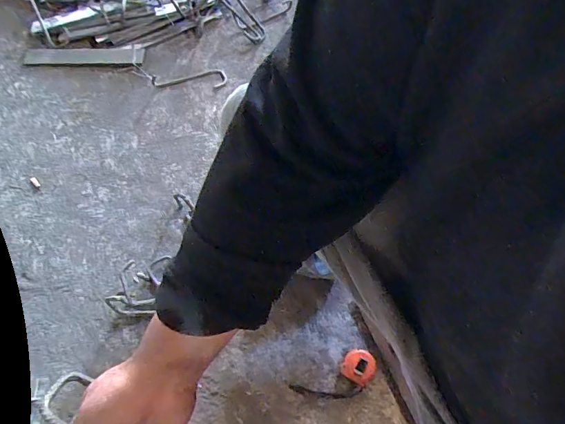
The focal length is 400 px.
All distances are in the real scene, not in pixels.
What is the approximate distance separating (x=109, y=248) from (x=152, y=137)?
0.30 m

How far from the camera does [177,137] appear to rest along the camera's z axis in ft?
3.35

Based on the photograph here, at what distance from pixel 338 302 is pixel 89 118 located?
79.9cm

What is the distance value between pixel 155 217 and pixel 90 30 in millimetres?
643

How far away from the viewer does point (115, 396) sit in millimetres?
351

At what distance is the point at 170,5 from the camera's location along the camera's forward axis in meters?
1.13

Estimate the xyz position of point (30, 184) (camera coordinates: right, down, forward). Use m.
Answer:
(-0.615, -0.068, 0.970)

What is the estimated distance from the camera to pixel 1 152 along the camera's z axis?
1018 mm

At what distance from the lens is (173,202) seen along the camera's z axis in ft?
3.10

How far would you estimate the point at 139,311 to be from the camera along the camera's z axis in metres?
0.83

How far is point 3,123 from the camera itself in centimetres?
105.5

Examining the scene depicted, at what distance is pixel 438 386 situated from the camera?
15.44 inches

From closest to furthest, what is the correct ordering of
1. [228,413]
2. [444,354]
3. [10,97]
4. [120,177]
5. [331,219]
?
[331,219] → [444,354] → [228,413] → [120,177] → [10,97]

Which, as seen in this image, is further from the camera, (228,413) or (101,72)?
(101,72)

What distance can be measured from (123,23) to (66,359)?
35.43 inches

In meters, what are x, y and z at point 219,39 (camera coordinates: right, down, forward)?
(-0.180, -0.497, 1.150)

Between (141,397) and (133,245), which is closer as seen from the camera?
(141,397)

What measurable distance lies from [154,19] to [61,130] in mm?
406

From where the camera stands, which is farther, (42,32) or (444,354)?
(42,32)

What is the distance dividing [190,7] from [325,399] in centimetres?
108.4

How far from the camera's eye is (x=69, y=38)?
1175 mm

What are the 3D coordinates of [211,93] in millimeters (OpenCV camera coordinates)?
(-191, -319, 1075)

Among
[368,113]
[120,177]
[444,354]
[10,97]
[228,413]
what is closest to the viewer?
[368,113]
